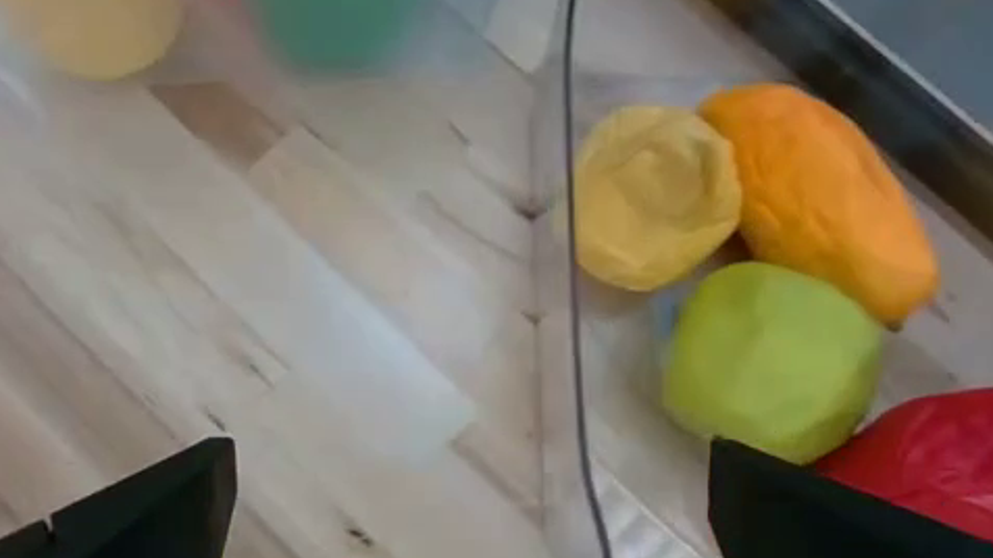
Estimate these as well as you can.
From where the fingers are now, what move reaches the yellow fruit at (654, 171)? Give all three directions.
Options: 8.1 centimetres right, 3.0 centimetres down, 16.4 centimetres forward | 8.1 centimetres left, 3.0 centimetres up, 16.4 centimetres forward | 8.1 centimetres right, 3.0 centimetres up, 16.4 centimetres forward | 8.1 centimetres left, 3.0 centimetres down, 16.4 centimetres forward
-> 8.1 centimetres right, 3.0 centimetres up, 16.4 centimetres forward
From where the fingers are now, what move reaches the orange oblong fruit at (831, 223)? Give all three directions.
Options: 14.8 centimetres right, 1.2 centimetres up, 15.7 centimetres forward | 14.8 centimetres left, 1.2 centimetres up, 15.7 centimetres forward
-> 14.8 centimetres right, 1.2 centimetres up, 15.7 centimetres forward
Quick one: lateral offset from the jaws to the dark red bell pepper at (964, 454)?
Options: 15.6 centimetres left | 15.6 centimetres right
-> 15.6 centimetres right
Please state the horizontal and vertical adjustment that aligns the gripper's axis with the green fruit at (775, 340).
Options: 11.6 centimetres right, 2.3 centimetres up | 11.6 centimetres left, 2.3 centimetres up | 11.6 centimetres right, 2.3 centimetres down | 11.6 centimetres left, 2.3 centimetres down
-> 11.6 centimetres right, 2.3 centimetres down
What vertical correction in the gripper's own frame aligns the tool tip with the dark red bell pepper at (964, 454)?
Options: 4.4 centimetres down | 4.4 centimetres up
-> 4.4 centimetres down
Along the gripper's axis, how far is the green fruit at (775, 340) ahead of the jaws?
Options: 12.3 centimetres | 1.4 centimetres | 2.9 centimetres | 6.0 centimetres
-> 12.3 centimetres
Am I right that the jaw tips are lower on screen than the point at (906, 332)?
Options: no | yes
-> yes
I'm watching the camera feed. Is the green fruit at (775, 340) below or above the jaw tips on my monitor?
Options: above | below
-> above
